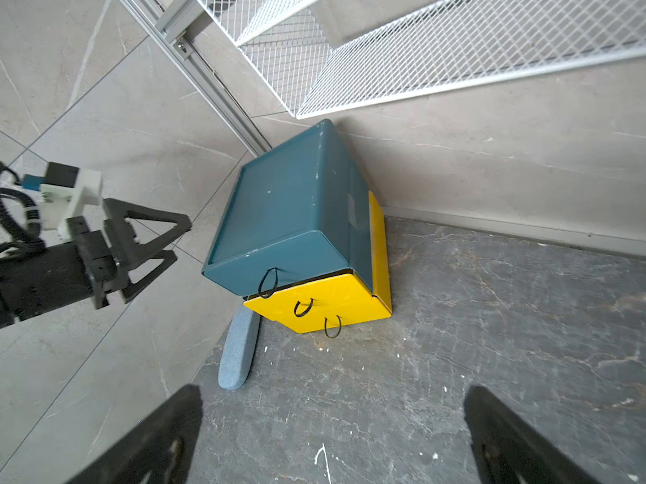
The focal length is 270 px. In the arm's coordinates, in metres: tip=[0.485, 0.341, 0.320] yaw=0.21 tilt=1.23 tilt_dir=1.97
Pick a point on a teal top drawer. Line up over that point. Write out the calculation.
Teal top drawer: pixel (296, 220)
Spot straight below the gripper: (473, 467)
Offset right in the image ~ -0.099 m
Offset up in the image ~ 0.194 m
Image right, in the arm's axes = (cos(yaw), sin(yaw)) = (cos(0.21), sin(0.21)) = (0.978, 0.208)
Image up, in the arm's axes = (-sin(yaw), cos(yaw)) = (-0.208, 0.978)
Move = offset right * image right + offset up * image up = -0.099 * (0.978, 0.208) + 0.194 * (-0.208, 0.978) = (-0.137, 0.169) m
Target = tip + move = (0.485, 0.341) + (-0.137, 0.169) = (0.348, 0.510) m
Distance to move = sqrt((-0.137)**2 + 0.169**2) = 0.218 m
Lined up to begin with (within 0.02 m)? 0.218 >= 0.02, so no
